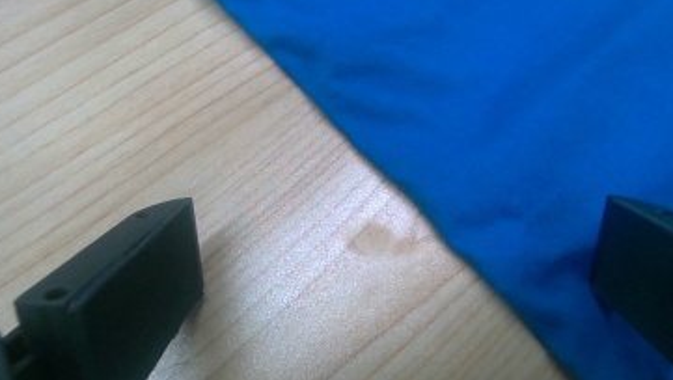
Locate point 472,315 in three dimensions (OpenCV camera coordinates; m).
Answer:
(0.032, 0.029, 0.093)

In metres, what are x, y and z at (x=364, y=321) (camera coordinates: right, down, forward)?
(0.007, 0.031, 0.094)

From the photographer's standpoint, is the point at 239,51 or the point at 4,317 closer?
the point at 4,317

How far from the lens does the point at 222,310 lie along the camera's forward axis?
0.317ft

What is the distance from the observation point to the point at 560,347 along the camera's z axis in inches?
3.48

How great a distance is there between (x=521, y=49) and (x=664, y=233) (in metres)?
0.073

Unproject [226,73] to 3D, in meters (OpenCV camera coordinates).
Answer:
(-0.033, -0.035, 0.124)

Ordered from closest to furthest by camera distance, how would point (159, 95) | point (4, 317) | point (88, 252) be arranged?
point (88, 252) < point (4, 317) < point (159, 95)

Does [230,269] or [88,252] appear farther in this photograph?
[230,269]

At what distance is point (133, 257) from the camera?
0.065 m

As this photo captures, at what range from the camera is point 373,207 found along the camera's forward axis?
0.345ft

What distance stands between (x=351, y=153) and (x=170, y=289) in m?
0.058

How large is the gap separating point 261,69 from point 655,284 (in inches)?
4.34

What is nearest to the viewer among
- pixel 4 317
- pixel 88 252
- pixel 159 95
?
pixel 88 252

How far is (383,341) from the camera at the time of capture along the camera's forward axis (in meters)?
0.092

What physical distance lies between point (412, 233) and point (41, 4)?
0.144 meters

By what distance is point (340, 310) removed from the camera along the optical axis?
0.095 m

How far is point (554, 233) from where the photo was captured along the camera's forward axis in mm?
97

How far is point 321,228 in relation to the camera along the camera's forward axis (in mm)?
104

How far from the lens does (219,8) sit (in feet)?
0.443

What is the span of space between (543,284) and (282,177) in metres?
0.070

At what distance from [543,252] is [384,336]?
0.043 meters

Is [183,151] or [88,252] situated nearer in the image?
[88,252]
